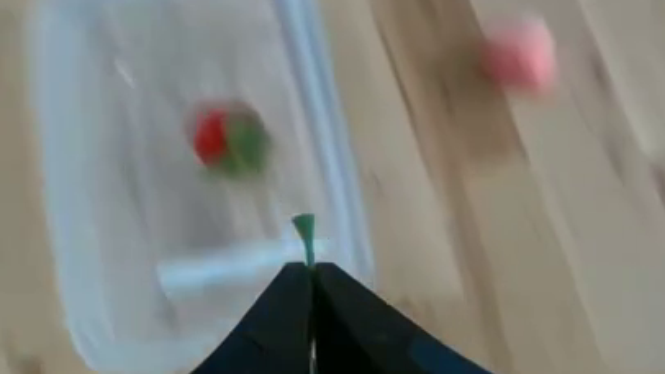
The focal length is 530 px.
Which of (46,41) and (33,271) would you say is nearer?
(46,41)

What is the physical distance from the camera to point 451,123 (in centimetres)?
25.5

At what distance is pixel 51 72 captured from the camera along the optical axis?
22.1 cm

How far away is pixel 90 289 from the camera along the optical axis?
0.687ft

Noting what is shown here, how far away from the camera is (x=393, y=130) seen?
0.843 ft

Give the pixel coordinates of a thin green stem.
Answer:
[303, 233]

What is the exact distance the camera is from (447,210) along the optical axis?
249 millimetres

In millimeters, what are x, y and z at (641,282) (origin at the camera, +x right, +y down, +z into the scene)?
(128, 40, 239)

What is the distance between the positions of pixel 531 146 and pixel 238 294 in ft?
0.490

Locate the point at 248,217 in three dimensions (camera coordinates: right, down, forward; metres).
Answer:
(-0.041, 0.015, 0.254)

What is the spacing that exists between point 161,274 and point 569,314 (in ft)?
0.605

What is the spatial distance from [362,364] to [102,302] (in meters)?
0.222

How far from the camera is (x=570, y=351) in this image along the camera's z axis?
23.7 cm

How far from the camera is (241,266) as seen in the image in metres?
0.251

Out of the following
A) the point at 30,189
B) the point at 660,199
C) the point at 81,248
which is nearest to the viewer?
the point at 81,248

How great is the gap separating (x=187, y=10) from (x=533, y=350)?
0.231 m

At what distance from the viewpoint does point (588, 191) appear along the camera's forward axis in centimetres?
24.6
